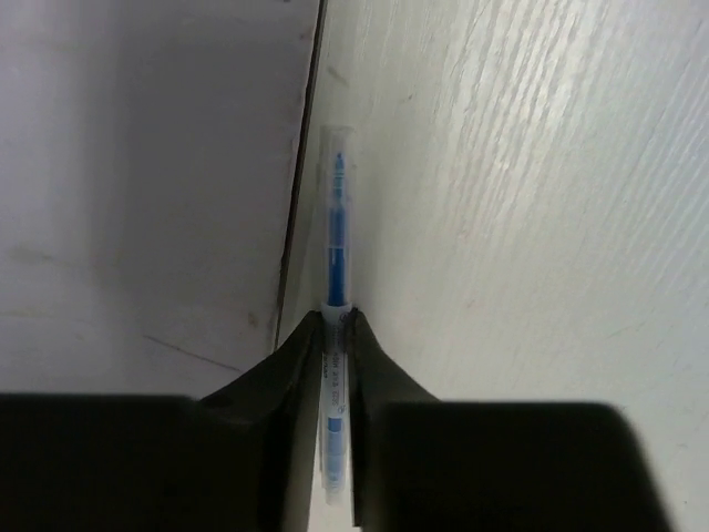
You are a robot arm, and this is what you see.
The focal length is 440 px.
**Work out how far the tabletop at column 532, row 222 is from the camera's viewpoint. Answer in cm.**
About 12.8cm

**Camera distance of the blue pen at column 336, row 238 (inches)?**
About 5.2in

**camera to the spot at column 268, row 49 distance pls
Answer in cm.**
About 10.8cm

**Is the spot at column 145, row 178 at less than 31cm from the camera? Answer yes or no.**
Yes

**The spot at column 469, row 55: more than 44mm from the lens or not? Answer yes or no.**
Yes

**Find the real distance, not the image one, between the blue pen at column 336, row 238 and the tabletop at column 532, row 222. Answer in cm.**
About 5.9cm

